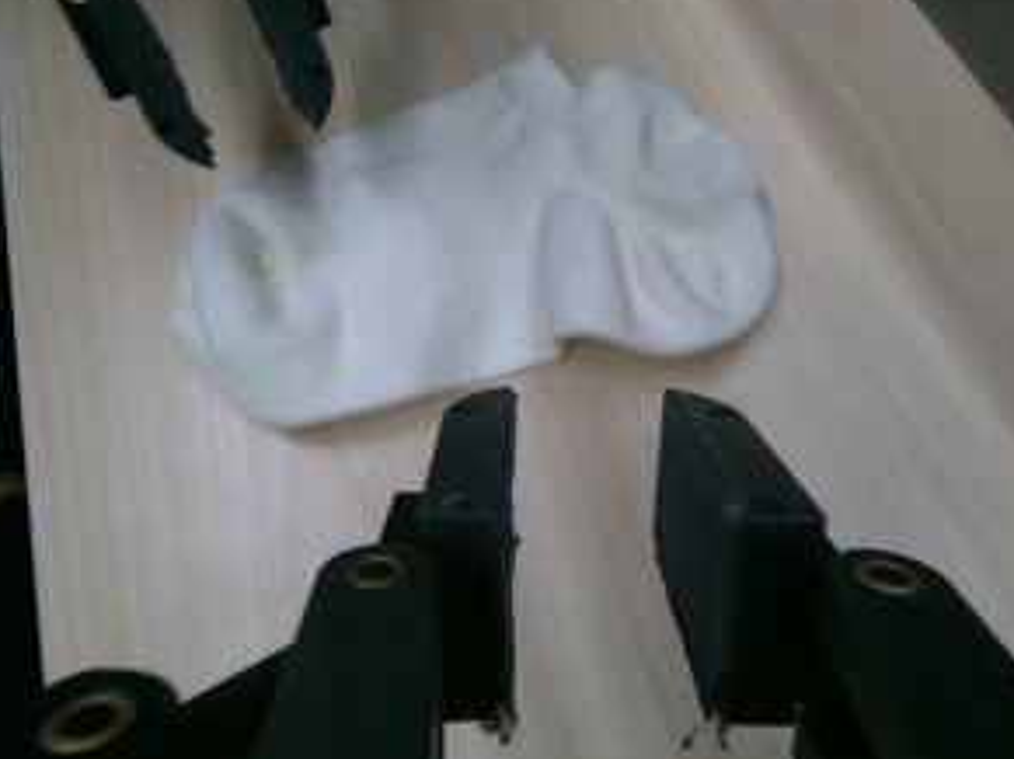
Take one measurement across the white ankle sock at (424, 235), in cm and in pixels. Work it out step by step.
Physical size ≈ 15.0 cm
Opposite edges: (179, 282), (758, 173)
Apparent size = √((758 - 179)² + (282 - 173)²) = 589 px
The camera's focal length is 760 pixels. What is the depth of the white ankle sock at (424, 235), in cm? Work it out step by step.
Distance from the camera = focal length · physical size / apparent size = 760 · 15.0 / 589 = 19.4 cm
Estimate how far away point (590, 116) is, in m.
0.20
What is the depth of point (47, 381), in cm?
18.9
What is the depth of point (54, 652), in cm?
16.6
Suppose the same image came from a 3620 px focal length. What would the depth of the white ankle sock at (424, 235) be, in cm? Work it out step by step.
Distance from the camera = focal length · physical size / apparent size = 3620 · 15.0 / 589 = 92.2 cm
